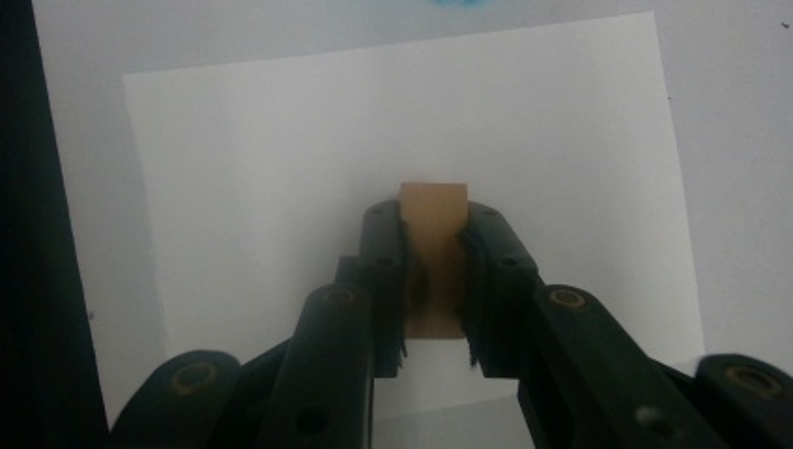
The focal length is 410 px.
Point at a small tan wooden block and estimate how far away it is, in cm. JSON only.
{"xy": [432, 202], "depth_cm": 9.1}
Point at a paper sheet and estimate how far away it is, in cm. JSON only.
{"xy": [520, 113], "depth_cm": 11.6}
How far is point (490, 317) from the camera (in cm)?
7.6
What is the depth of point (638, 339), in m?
0.121
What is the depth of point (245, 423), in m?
0.060
